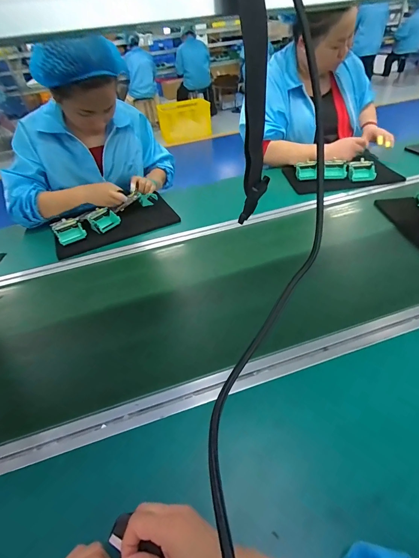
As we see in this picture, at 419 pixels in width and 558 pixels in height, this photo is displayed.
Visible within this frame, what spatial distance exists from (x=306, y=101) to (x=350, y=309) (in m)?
0.79

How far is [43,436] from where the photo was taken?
1.405ft

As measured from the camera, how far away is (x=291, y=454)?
0.44 metres

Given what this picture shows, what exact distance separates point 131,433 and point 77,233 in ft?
1.93

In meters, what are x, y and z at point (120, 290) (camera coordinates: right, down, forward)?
(-0.219, 0.027, 0.722)

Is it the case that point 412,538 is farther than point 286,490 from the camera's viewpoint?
No

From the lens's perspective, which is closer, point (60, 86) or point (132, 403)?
point (132, 403)

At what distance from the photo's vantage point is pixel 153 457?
1.353 ft

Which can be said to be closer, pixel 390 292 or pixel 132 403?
pixel 132 403

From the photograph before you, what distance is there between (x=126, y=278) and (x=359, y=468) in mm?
597

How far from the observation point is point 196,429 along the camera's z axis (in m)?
0.44

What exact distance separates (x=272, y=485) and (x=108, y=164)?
0.97 meters

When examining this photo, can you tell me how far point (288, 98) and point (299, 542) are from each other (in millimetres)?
1227

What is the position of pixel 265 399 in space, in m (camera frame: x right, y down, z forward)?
(0.088, 0.188, 0.458)

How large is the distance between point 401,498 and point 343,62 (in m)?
1.36

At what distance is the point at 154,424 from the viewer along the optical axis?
1.377 ft

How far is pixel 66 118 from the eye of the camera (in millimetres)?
921

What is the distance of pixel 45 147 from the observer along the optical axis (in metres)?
0.91

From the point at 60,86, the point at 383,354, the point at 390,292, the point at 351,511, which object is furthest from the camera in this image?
the point at 390,292

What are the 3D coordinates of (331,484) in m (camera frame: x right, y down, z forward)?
(0.170, 0.289, 0.412)

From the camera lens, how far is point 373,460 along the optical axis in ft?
1.33

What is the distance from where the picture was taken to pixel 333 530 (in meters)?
0.39

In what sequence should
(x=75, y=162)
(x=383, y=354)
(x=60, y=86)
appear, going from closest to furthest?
(x=383, y=354) → (x=60, y=86) → (x=75, y=162)
